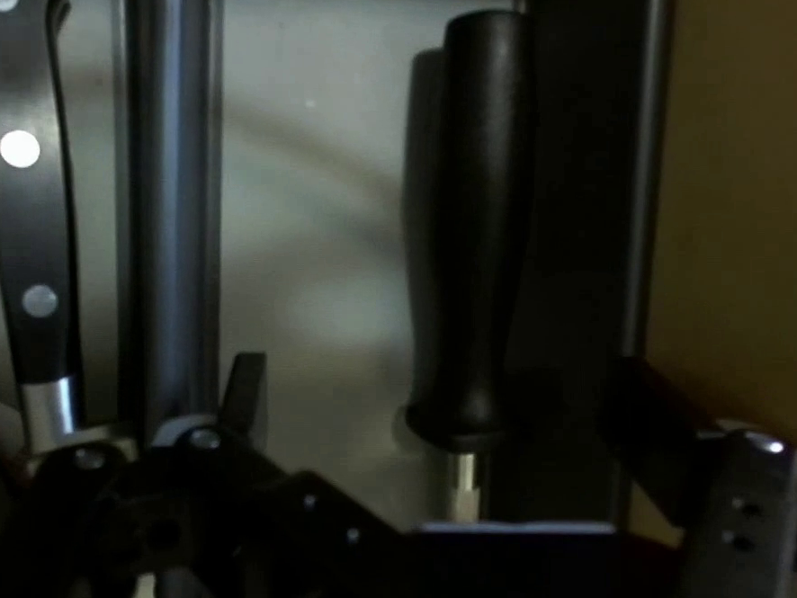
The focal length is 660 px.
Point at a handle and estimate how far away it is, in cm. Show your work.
Location: (481, 204)
Endpoints: (429, 226), (527, 236)
Size in pixels = sqrt((527 - 429)^2 + (236 - 226)^2) = 99 px
True size: about 2.6 cm
Distance = focal length * true size / size in pixels = 660 * 2.6 / 99 = 17.3 cm
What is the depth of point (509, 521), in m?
0.196
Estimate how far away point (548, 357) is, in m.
0.182
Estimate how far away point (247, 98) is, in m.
0.177
